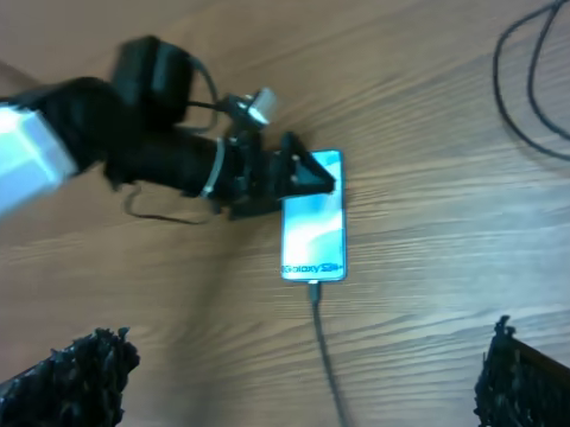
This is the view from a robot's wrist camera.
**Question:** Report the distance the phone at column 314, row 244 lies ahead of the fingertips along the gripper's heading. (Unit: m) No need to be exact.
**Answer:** 0.33 m.

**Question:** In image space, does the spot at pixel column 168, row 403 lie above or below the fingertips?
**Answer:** Below.

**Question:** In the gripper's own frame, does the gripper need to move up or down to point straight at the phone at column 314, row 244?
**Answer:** Down.

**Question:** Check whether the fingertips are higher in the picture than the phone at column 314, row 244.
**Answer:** No.

